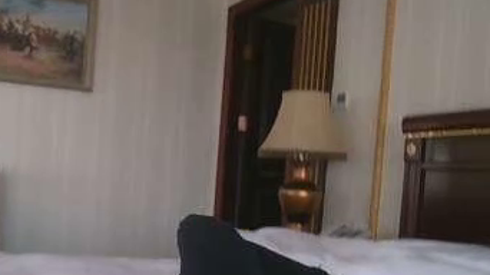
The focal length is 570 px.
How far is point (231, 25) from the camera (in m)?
3.911
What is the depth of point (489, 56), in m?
2.149
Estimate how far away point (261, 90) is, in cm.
391.4
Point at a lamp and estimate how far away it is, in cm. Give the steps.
Location: (305, 133)
Opposite edges: (280, 203), (326, 95)
Apparent size = sqrt((326 - 280)**2 + (203 - 95)**2) = 117 px
Real size ~ 56.3 cm
Depth = focal length * real size / apparent size = 570 * 56.3 / 117 = 274.3 cm
